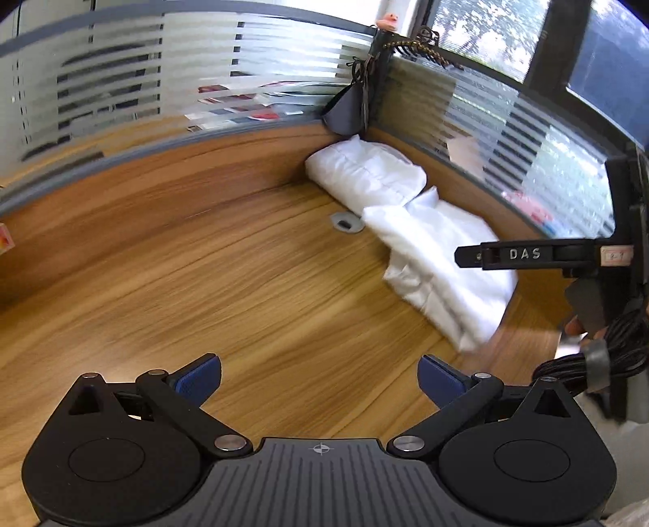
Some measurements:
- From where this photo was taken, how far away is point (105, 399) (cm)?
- Approximately 6.3 centimeters.
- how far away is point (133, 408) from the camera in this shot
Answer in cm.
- Approximately 7.2 centimeters.
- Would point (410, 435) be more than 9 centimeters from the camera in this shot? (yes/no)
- No.
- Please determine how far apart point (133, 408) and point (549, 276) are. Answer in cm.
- Approximately 59.2 centimeters.
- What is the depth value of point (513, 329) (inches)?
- Approximately 16.3 inches.
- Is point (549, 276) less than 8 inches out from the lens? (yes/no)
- No.
